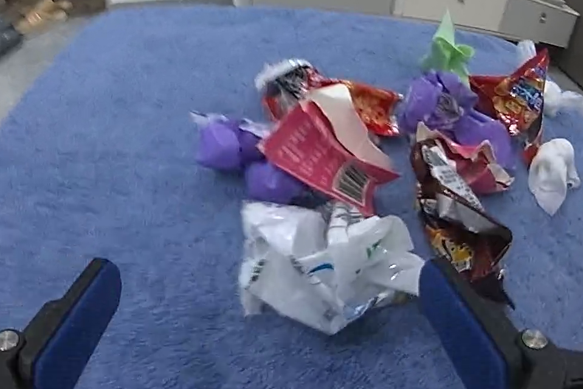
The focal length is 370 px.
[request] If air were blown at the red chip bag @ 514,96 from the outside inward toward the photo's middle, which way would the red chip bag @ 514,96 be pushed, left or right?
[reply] Left
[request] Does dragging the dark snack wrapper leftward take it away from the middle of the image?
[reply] No
